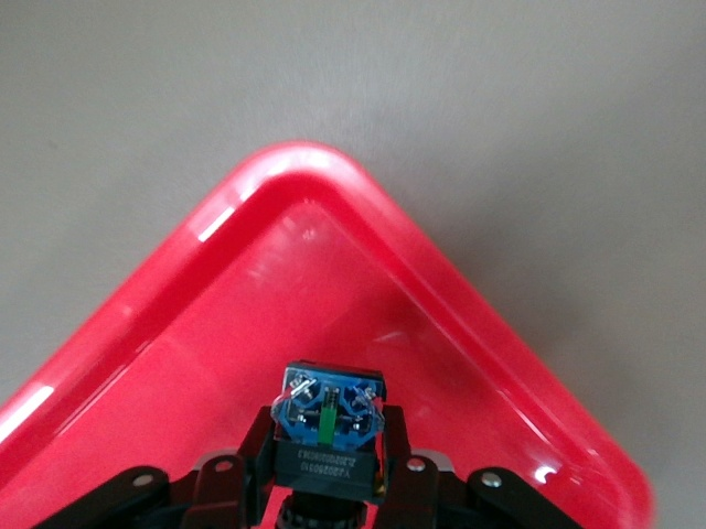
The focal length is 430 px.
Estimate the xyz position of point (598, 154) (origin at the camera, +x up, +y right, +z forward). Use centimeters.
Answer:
(5.5, 11.5, 20.2)

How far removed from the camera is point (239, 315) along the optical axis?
0.678 ft

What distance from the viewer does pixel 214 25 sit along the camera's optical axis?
0.621ft

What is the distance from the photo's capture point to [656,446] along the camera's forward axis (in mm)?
227

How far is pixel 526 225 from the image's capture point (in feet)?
0.678

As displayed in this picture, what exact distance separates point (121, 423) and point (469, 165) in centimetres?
21.4

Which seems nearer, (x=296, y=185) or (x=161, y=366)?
(x=296, y=185)

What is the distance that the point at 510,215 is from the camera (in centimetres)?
20.6

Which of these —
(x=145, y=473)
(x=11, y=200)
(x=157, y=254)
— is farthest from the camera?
(x=11, y=200)

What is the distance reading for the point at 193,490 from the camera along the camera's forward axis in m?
0.112

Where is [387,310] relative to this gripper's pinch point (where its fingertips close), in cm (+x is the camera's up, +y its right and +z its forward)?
(4.2, 2.6, 4.4)

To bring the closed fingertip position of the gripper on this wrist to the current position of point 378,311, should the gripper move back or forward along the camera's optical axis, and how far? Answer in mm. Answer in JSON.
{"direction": "forward", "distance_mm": 44}

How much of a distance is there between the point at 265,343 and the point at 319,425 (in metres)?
0.083

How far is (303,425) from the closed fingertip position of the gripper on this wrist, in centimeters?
3.3

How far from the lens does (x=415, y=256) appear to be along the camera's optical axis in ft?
0.581

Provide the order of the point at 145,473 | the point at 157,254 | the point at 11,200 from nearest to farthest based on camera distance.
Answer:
the point at 145,473
the point at 157,254
the point at 11,200

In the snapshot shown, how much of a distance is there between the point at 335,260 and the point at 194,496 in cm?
12.1

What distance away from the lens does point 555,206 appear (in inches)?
8.10

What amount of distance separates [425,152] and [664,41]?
0.393 feet

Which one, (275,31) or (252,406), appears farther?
(252,406)

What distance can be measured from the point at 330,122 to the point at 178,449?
7.05 inches

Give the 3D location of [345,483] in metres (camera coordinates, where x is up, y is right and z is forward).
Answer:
(-0.065, -0.003, 0.129)

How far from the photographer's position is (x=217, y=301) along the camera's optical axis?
205 mm

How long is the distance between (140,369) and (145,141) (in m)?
0.110

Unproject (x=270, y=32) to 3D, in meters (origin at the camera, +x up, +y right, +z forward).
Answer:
(0.106, -0.038, 0.190)

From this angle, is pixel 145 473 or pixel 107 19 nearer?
pixel 145 473

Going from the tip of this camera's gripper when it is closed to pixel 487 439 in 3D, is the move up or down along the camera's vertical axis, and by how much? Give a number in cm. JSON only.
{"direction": "down", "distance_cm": 2.6}
